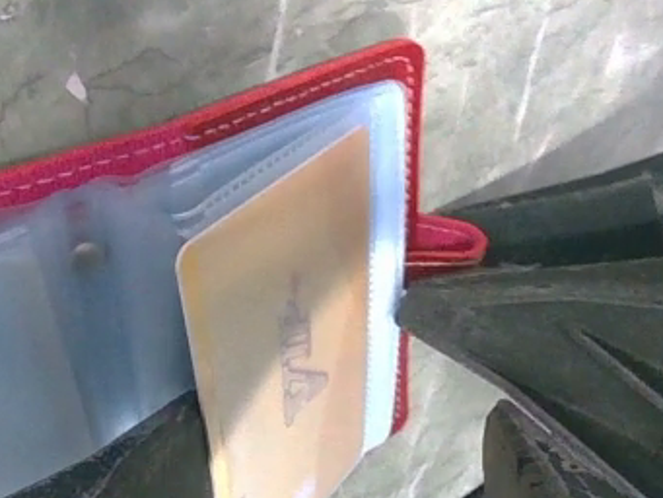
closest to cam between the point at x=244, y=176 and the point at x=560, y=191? That would be the point at x=244, y=176.
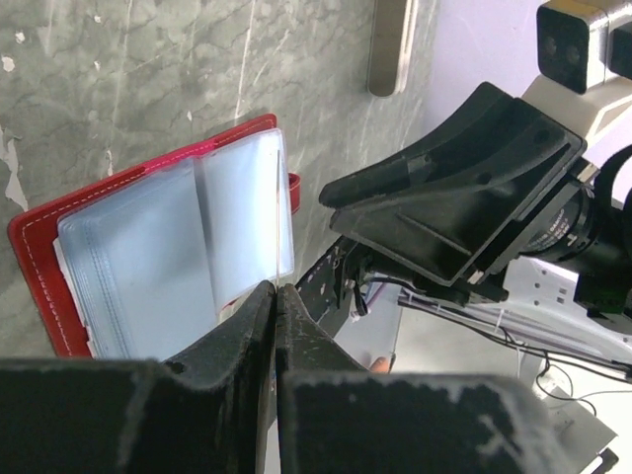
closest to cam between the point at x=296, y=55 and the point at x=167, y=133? That would be the point at x=167, y=133.
